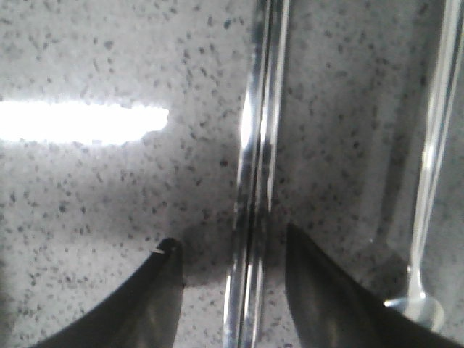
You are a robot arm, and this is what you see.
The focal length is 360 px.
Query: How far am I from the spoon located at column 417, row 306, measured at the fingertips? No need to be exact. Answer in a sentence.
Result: The gap between the jaw tips and the spoon located at column 417, row 306 is about 8 cm.
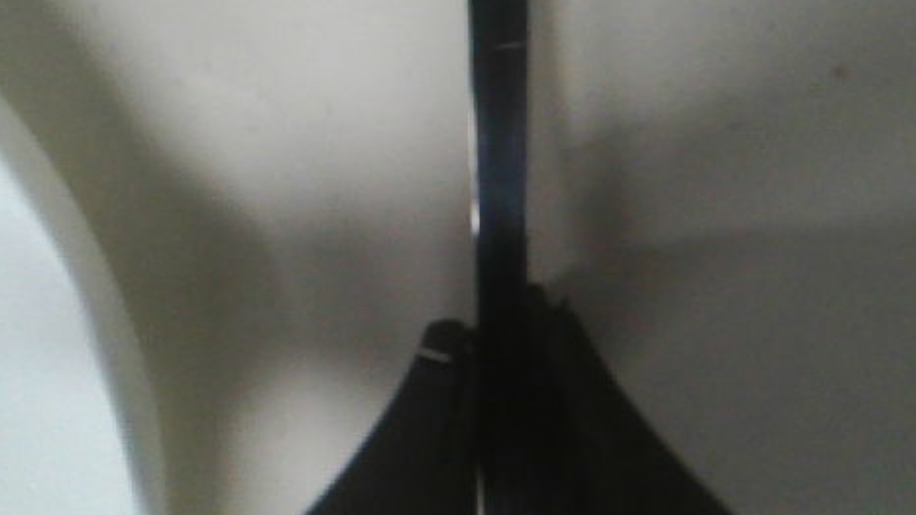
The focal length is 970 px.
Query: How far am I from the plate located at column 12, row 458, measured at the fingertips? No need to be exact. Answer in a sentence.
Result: The gap between the jaw tips and the plate located at column 12, row 458 is about 7 cm.
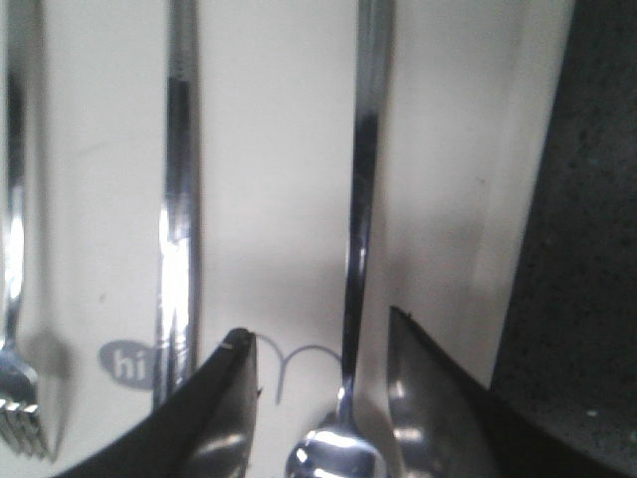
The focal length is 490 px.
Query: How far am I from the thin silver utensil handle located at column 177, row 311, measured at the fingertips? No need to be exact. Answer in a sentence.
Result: The gap between the jaw tips and the thin silver utensil handle located at column 177, row 311 is about 8 cm.
